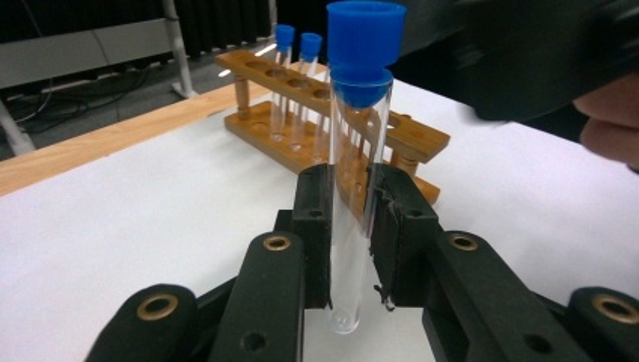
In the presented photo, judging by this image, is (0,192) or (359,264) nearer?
(359,264)

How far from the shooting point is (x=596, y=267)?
0.26 m

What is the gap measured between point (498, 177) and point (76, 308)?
379mm

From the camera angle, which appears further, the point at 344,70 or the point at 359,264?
the point at 359,264

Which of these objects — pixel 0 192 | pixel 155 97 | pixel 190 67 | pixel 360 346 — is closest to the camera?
pixel 360 346

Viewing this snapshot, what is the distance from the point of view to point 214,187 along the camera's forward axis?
1.005 feet

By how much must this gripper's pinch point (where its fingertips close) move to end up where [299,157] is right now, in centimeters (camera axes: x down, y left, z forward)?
(-3.2, 3.0, 21.4)

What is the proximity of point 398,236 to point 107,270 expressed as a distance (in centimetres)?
23.7

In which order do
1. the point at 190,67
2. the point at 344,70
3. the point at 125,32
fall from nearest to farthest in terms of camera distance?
1. the point at 344,70
2. the point at 125,32
3. the point at 190,67

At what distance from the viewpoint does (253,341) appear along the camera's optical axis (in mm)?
49

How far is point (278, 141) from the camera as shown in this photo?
34.7 cm

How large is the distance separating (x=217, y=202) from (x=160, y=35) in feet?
5.24

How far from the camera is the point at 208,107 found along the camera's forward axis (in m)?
0.47

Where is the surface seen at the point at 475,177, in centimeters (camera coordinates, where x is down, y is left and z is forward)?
(-0.5, -16.2, 33.9)

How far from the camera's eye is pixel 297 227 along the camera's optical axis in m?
0.08

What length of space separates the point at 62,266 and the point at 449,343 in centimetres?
27.2

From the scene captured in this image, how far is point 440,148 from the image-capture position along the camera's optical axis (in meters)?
0.23

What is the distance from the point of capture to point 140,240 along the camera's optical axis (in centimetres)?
25.5

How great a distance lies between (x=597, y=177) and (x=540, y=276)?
18.4 cm

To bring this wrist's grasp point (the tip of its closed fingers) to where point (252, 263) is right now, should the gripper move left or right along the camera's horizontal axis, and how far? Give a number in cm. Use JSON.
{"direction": "left", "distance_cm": 2.3}

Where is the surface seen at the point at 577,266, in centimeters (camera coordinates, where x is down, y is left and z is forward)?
(6.7, -20.5, 25.7)

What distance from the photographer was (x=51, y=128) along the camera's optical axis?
1475 mm

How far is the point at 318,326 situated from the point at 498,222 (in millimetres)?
187

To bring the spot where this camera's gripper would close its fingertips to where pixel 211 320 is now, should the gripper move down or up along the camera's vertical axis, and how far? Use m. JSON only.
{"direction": "down", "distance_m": 0.020}

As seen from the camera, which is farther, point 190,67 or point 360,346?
point 190,67

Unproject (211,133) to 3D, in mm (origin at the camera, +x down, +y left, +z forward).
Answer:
(-56, 125, 378)

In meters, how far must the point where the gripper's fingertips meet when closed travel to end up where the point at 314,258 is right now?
0.04
